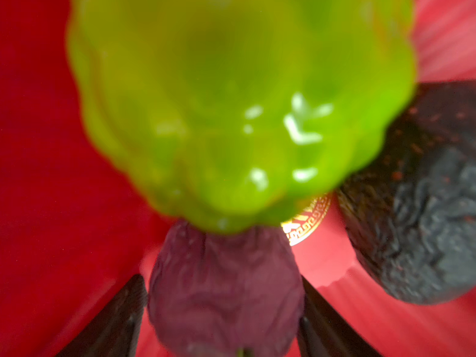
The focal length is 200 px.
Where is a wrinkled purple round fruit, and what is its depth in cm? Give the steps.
Position in the image: (226, 291)
Endpoints: (149, 286), (304, 297)
Span in the image = √((304 - 149)² + (297 - 286)²) = 155 px
Real span ≈ 5.6 cm
Distance = focal length · real span / span in the image = 200 · 5.6 / 155 = 7.2 cm
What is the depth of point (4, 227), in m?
0.06
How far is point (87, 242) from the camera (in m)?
0.08
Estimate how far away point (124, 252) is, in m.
0.09
